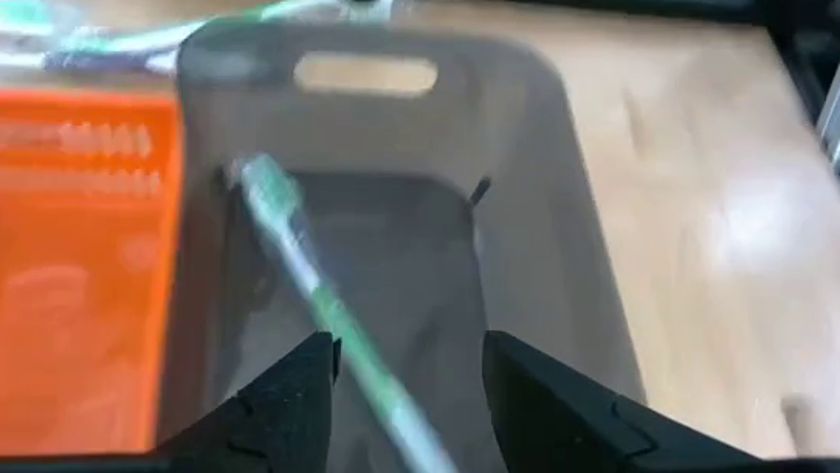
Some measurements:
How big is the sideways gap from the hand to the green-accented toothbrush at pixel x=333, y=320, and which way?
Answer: left: 2.1 centimeters
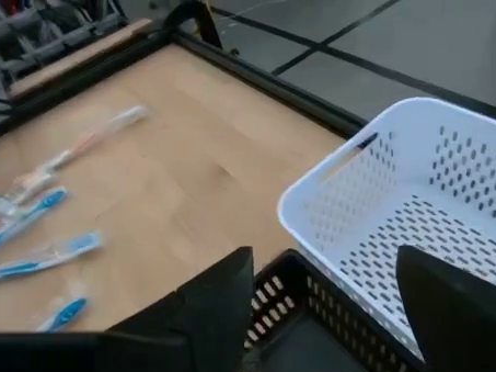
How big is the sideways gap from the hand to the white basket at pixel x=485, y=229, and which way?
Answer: right: 13.8 centimeters
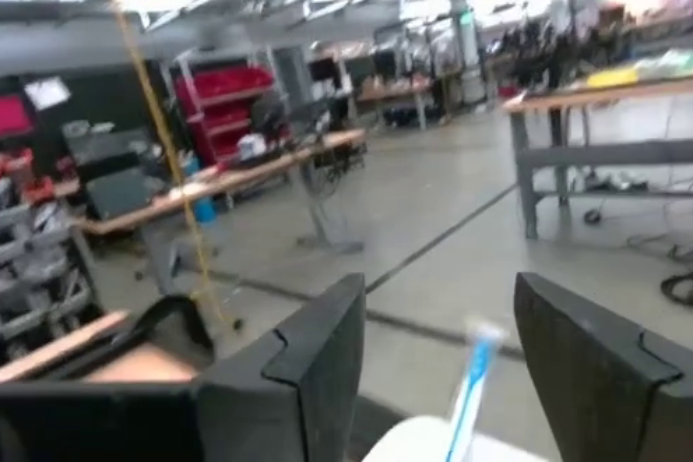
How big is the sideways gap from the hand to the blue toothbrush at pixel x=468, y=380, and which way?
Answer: right: 3.5 centimeters
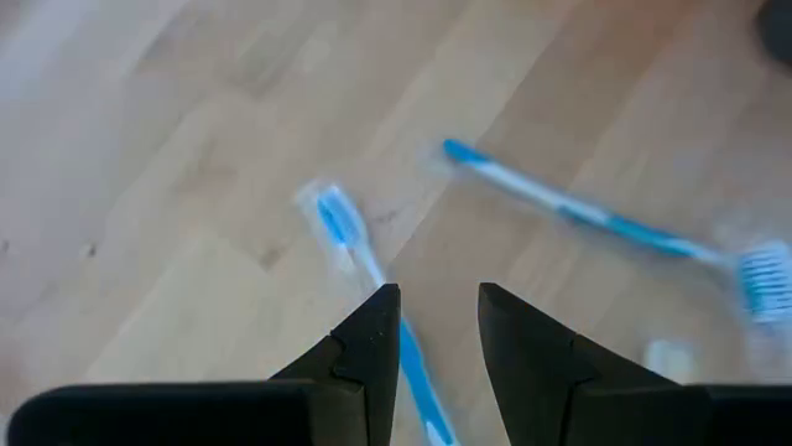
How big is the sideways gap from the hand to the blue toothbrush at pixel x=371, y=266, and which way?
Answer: left: 2.3 centimeters
